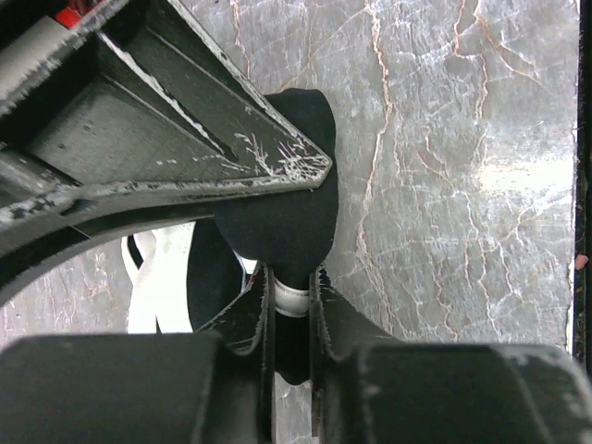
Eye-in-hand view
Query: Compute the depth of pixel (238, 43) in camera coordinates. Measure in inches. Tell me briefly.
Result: It's roughly 7.4 in from the lens.
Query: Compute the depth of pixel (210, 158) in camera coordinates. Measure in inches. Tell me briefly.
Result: It's roughly 4.5 in from the lens.
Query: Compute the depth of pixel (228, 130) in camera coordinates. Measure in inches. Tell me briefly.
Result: It's roughly 4.6 in from the lens.
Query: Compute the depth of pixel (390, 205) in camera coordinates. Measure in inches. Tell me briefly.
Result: It's roughly 5.8 in from the lens.
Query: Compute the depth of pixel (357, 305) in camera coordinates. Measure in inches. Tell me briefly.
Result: It's roughly 6.0 in from the lens.
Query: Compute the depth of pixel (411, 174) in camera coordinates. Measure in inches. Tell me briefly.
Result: It's roughly 5.7 in from the lens.
